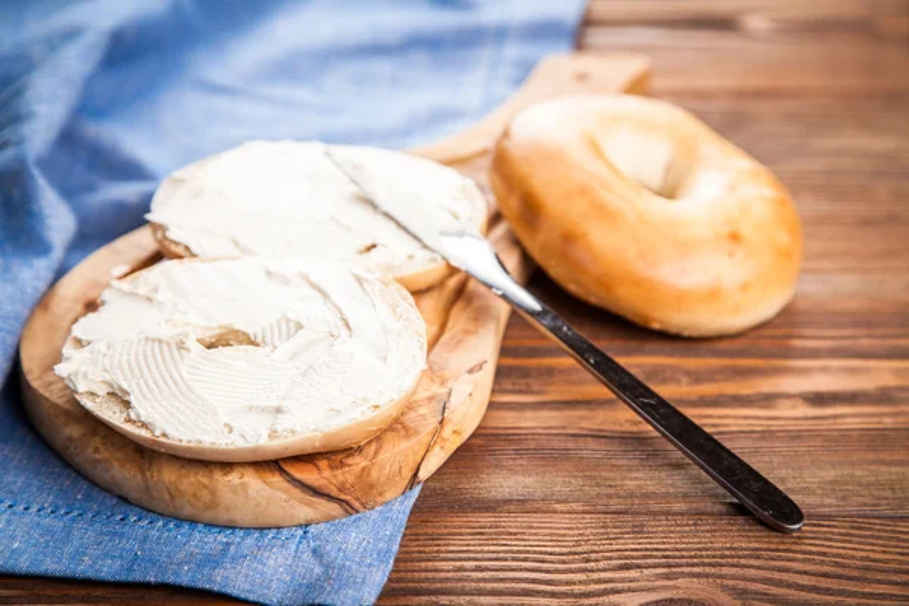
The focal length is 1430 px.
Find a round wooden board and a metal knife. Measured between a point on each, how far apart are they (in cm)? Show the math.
Round wooden board: pixel (315, 473), depth ≈ 38.0 cm
Metal knife: pixel (576, 347), depth ≈ 42.0 cm
Offset across the image ≈ 7.9 cm
Depth offset = 42.0 − 38.0 = 4.0 cm
Straight-line distance = √(offset across the image² + depth offset²) = √(7.9² + 4.0²) = 8.9 cm
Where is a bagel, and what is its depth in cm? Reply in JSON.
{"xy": [246, 358], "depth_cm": 38.6}
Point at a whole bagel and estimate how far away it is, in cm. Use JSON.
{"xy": [649, 214], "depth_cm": 45.9}
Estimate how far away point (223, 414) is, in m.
0.37
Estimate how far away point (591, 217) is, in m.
0.46
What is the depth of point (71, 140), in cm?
51.9
